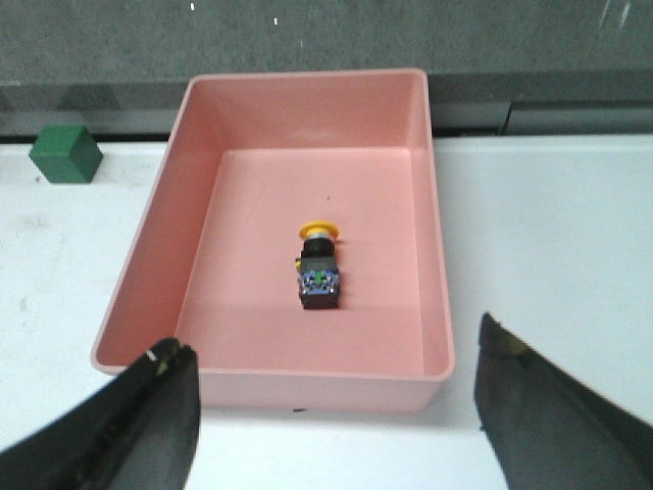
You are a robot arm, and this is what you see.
Q1. Should a gripper that must stay clear of the button at (317,266) avoid moving right from the green cube at (64,153), as seen by the camera?
A1. yes

Q2. If the camera can't move and both are equally far away, which of the green cube at (64,153) or the pink tray at (275,388) would need a more telephoto setting to fill the picture?
A2. the green cube

Q3. Which would need the smaller protective sleeve, the pink tray at (275,388) or the green cube at (64,153)?
A3. the green cube

